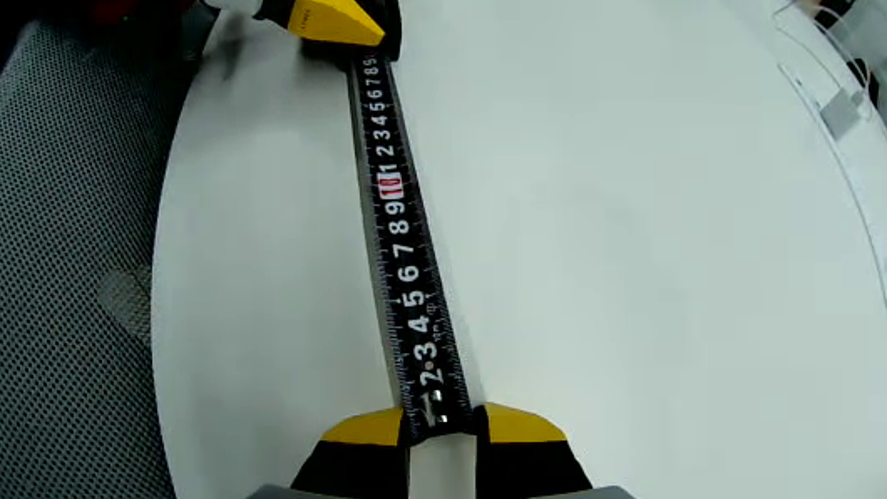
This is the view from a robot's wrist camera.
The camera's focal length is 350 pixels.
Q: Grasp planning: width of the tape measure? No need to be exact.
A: 23 mm.
